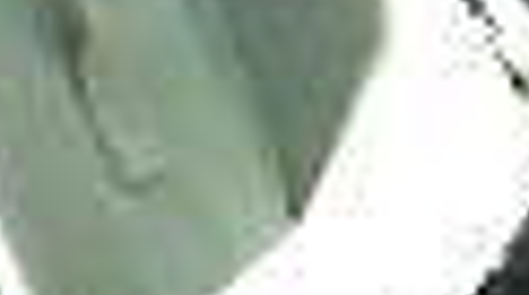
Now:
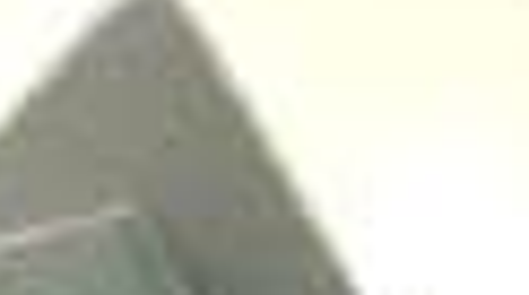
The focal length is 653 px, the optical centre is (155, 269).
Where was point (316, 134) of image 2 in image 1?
out of view
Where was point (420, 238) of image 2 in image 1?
out of view
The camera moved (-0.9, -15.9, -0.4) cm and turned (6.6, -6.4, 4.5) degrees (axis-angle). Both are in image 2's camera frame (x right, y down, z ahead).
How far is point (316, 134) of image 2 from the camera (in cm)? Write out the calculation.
Same point in image 1: out of view, so can't triangulate
Depth by eye ≈ 22.0 cm
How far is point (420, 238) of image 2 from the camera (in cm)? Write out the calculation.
Same point in image 1: out of view, so can't triangulate
Depth by eye ≈ 20.7 cm
